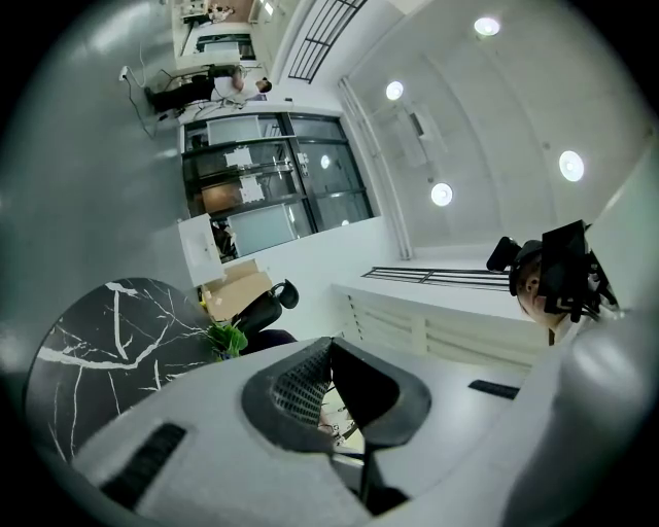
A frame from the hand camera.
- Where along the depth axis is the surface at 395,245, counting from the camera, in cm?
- Looks like 440.6 centimetres.
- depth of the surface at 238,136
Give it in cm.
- 274.6 centimetres, roughly.
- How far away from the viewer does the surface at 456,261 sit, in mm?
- 2754 millimetres.
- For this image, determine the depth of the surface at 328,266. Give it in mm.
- 3408 millimetres, roughly.
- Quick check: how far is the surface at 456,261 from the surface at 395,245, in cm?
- My estimate is 186.6 centimetres.
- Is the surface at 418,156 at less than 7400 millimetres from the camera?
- Yes
